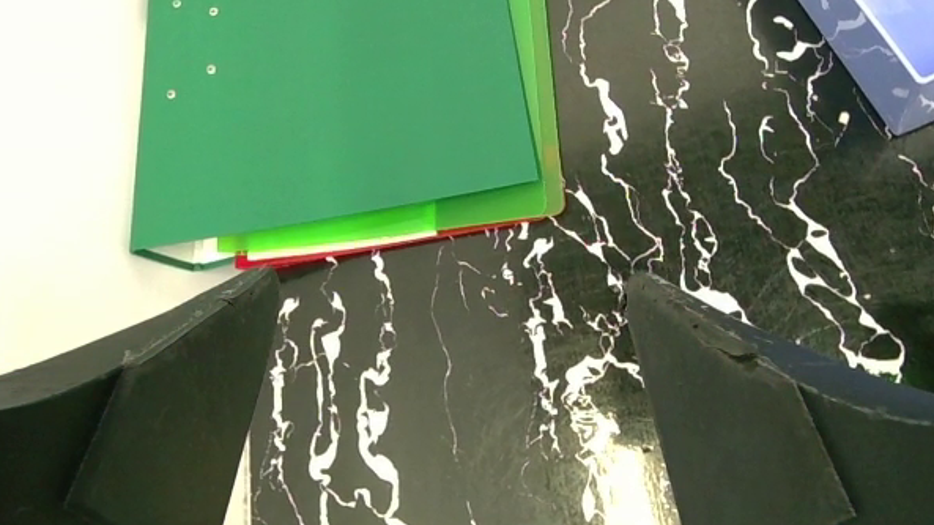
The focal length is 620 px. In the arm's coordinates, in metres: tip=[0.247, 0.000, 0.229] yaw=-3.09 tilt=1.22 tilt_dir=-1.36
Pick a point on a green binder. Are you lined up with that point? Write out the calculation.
Green binder: at (340, 41)
Spot straight below the gripper: (617, 354)
Gap right in the image ~ -0.174 m
Gap up in the image ~ 0.221 m
Image right, in the arm's axes = (cos(yaw), sin(yaw)) = (cos(-3.09), sin(-3.09)) = (-0.999, -0.052)
Image up, in the arm's axes = (-sin(yaw), cos(yaw)) = (0.052, -0.999)
Move = gap right * image right + gap up * image up = -0.174 * (-0.999, -0.052) + 0.221 * (0.052, -0.999) = (0.185, -0.212) m
Goal = tip + move = (0.247, 0.000) + (0.185, -0.212) = (0.432, -0.212) m
Distance to move = sqrt(0.185**2 + (-0.212)**2) = 0.281 m
Lined up (within 0.02 m)? 0.281 >= 0.02, so no
